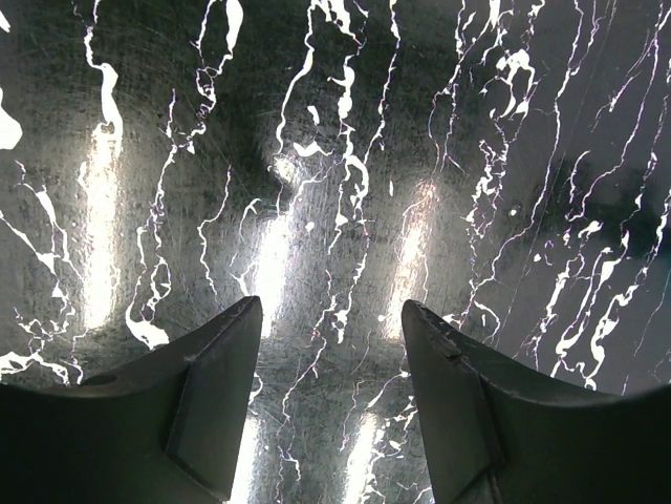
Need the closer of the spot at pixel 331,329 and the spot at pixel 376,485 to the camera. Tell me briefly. The spot at pixel 331,329 is the nearer one.
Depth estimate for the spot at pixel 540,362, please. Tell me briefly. I'd estimate 365 mm.
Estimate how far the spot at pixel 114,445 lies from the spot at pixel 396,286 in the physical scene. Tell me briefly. It comes to 252 mm.
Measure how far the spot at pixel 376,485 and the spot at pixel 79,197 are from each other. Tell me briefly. Estimated: 323 mm.
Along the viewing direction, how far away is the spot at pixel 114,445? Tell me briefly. 54 mm from the camera.
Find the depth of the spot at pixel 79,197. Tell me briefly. About 220 mm.
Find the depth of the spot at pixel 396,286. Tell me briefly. 296 mm.
